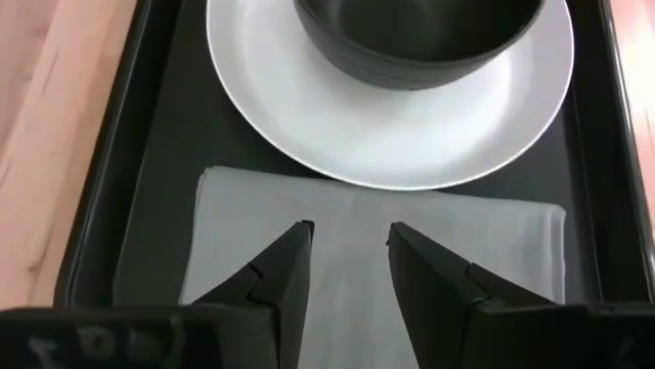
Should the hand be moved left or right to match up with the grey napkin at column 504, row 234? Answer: Right
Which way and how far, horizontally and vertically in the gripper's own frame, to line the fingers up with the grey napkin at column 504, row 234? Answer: 0.109 metres to the right; 0.054 metres down
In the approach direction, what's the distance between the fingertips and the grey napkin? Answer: 0.099 metres
